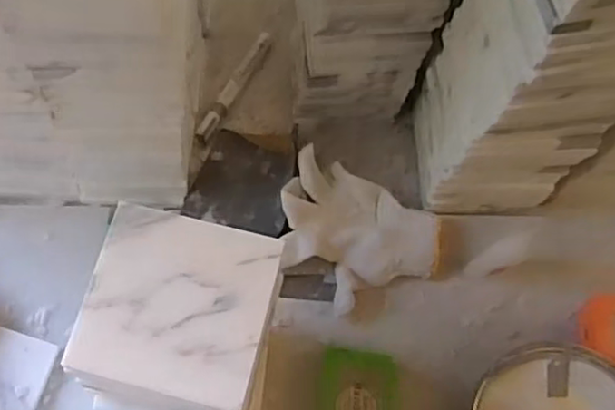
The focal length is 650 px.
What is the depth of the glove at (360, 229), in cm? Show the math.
Edges: (282, 188), (433, 274)
True span ≈ 15.9 cm
Span in pixels = √((433 − 282)² + (274 − 188)²) = 174 px
Distance = focal length × true span ÷ span in pixels = 650 × 15.9 ÷ 174 = 59.4 cm
